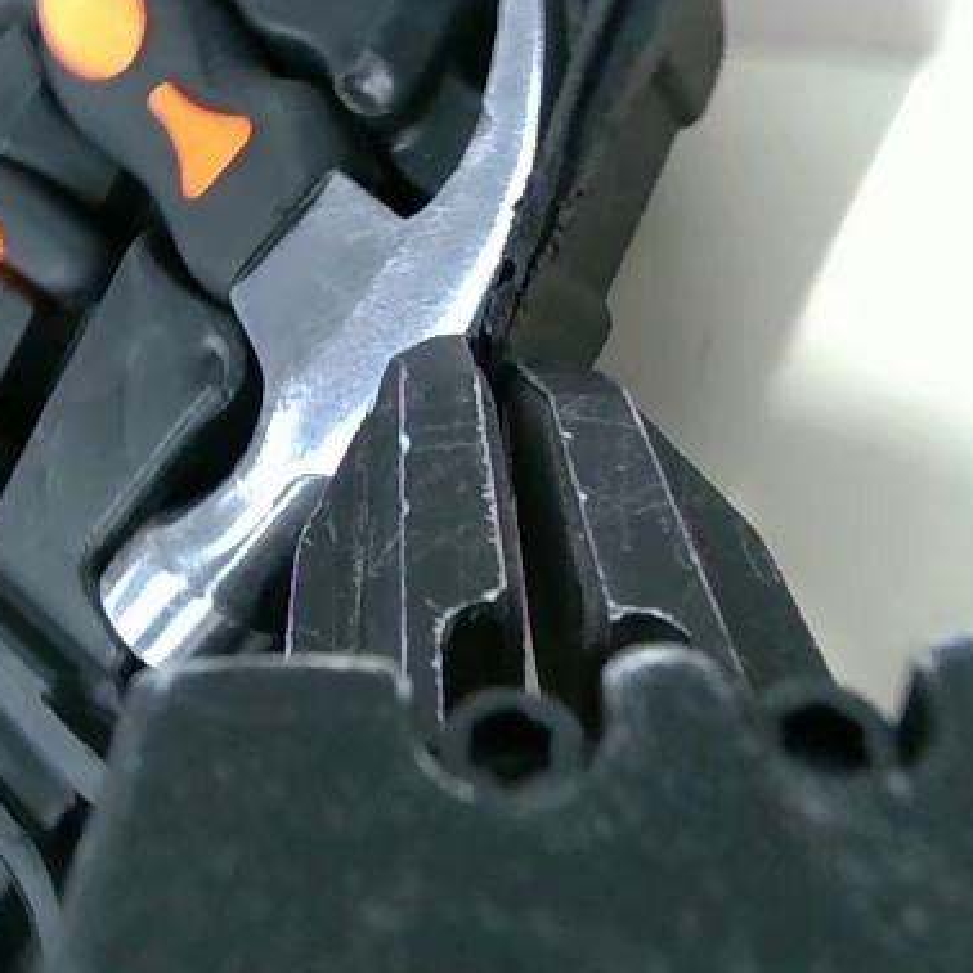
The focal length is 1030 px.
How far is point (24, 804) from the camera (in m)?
0.135
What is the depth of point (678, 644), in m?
0.061
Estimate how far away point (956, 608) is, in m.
0.119
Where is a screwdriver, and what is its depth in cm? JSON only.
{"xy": [232, 142], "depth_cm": 13.3}
